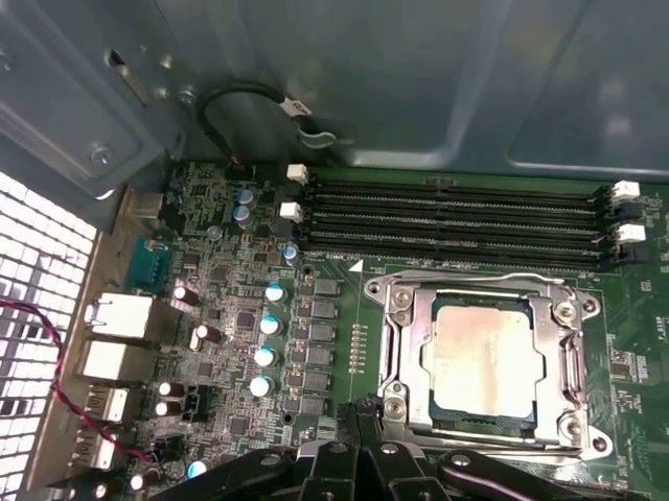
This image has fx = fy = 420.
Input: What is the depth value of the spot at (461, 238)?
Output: About 196 millimeters from the camera.
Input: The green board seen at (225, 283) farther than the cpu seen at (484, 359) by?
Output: It's 29 millimeters deeper.
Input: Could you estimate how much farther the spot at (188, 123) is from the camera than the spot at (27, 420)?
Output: I'd say 39 millimeters.
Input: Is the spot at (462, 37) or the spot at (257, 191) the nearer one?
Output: Going with the spot at (462, 37).
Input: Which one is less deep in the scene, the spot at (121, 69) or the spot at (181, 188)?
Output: Looks like the spot at (121, 69).
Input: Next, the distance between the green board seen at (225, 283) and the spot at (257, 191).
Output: It's about 51 millimeters.
